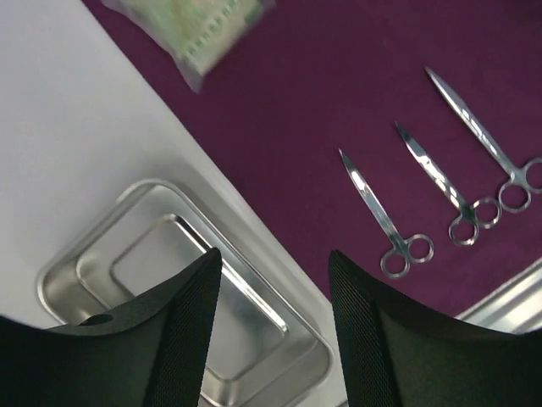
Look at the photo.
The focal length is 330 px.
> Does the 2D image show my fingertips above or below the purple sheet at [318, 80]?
below
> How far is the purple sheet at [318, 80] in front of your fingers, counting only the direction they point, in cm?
about 18.2 cm
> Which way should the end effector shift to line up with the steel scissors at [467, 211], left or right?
right
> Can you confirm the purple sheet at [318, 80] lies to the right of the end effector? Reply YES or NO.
YES
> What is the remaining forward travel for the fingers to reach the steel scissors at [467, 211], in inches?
about 4.5 in
